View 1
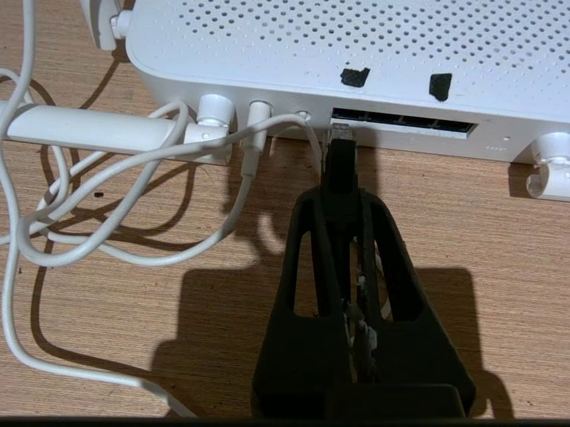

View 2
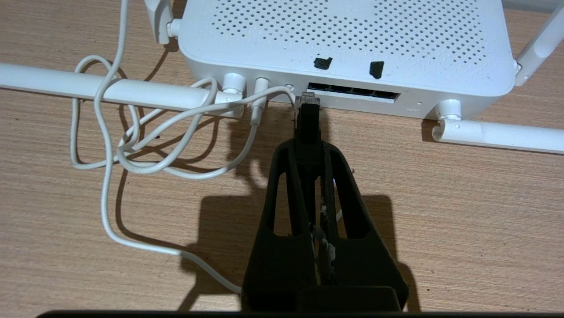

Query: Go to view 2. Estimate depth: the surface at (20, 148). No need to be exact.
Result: Close to 17 cm.
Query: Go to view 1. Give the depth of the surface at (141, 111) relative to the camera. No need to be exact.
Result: About 17 cm from the camera.
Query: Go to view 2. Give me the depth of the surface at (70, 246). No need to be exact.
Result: 16 cm or so.
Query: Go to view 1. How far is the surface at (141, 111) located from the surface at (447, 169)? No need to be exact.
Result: 13 cm or so.
